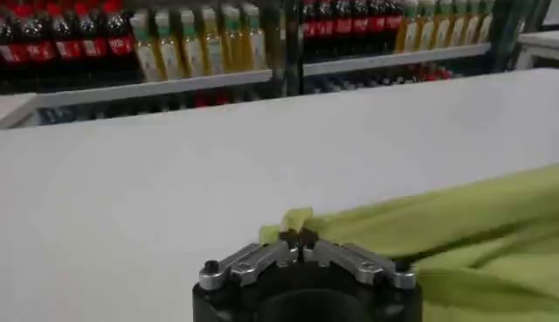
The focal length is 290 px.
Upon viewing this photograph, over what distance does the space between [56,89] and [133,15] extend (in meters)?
0.335

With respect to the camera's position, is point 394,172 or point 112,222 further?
point 394,172

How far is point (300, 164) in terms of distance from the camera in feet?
1.221

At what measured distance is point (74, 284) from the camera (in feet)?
0.756

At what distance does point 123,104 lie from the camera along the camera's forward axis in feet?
3.731

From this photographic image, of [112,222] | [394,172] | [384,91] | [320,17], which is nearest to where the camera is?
[112,222]

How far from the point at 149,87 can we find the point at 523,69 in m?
1.430

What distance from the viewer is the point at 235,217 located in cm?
29.2

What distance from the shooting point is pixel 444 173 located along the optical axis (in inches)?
13.74

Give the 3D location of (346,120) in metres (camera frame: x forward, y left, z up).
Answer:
(0.486, -0.111, 0.075)

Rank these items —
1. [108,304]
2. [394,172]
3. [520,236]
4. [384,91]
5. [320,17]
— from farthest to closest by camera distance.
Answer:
[320,17], [384,91], [394,172], [520,236], [108,304]

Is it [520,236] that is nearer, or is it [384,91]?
[520,236]

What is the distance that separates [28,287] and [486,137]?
56.1cm

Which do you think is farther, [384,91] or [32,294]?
[384,91]

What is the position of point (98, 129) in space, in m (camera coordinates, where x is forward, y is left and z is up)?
(0.480, 0.305, 0.060)

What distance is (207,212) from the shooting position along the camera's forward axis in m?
0.300

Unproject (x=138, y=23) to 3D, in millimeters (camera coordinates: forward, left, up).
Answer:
(887, 441, 438)

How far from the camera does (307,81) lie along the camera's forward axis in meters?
1.286

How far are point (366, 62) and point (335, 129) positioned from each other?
77.9cm

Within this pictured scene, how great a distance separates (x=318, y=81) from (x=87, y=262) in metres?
1.209

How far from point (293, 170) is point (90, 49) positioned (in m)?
0.868

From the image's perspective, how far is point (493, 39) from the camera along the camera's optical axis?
125.7cm

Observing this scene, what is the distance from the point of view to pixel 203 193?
1.075 feet
